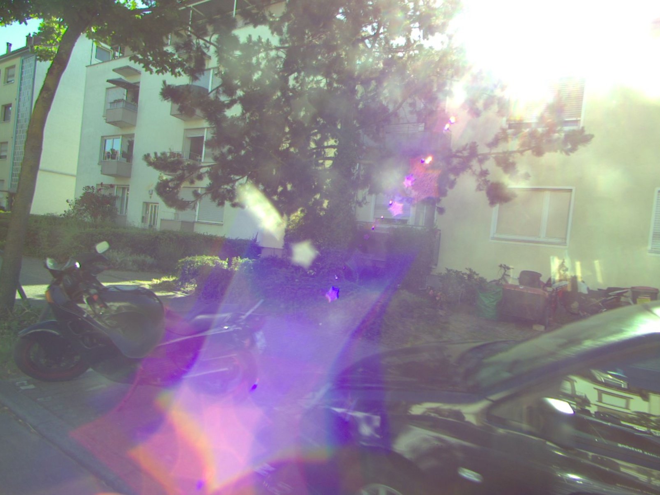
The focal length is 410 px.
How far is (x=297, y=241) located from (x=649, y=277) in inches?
383

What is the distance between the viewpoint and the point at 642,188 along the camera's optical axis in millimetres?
10337

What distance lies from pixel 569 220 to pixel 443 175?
6.04 meters

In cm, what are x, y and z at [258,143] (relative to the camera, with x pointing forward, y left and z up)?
(733, 126, 177)

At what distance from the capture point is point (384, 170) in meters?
8.63

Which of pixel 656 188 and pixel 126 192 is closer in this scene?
pixel 656 188

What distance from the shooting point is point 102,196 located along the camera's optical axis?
78.5ft

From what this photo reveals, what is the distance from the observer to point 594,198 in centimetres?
1092

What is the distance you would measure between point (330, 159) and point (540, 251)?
680 centimetres

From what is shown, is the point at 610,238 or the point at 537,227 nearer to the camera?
the point at 610,238

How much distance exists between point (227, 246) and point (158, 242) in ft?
10.0

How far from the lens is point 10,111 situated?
31.5m

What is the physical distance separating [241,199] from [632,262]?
1036 centimetres

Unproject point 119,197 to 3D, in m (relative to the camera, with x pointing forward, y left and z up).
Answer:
(24.63, 12.32, 2.79)

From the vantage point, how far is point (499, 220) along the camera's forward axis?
1246 cm

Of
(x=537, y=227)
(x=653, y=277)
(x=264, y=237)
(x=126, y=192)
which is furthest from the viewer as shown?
(x=126, y=192)

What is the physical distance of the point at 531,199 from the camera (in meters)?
12.0

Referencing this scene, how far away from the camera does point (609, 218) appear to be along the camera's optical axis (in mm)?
10694

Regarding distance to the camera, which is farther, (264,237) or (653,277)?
(264,237)

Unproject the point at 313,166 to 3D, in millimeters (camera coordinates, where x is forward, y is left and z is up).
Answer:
(8779, 344, 1654)

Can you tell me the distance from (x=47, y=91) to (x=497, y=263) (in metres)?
11.3

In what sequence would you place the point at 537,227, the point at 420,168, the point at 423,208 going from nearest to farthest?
the point at 420,168
the point at 537,227
the point at 423,208

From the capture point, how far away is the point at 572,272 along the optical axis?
36.4 feet
